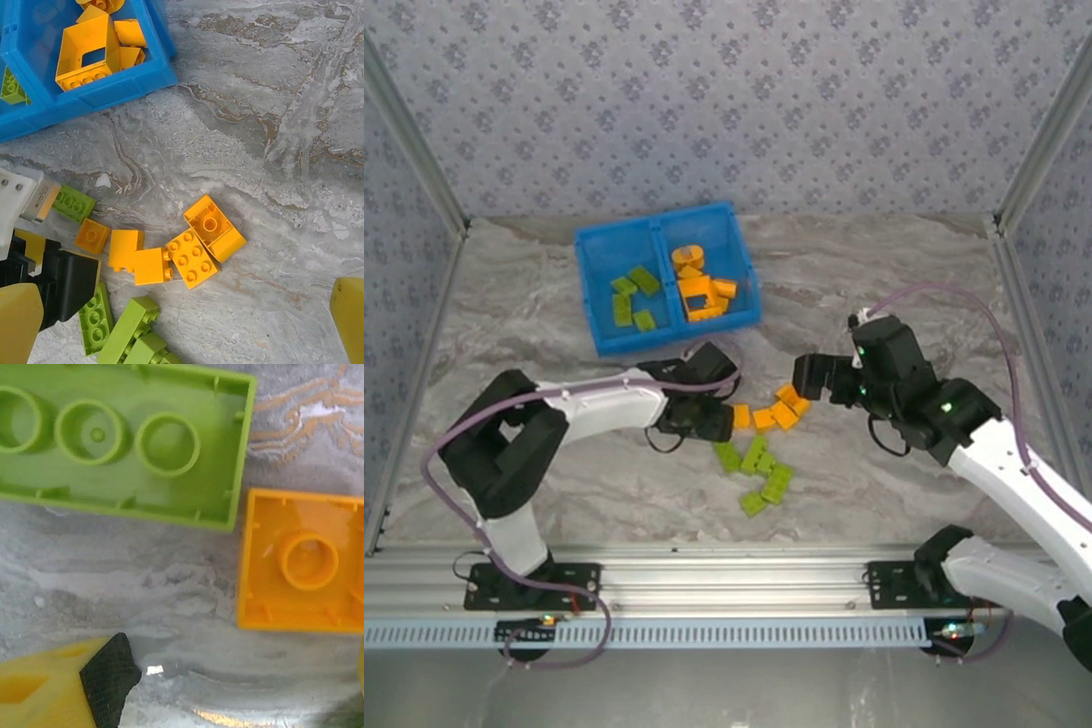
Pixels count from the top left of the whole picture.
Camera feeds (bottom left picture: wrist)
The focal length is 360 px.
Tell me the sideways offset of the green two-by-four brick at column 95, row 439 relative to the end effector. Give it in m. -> 0.034 m to the left
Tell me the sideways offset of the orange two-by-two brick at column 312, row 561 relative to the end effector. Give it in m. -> 0.018 m to the right
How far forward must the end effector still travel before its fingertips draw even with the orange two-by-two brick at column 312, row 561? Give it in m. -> 0.008 m
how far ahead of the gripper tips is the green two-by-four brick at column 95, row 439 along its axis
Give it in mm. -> 14 mm
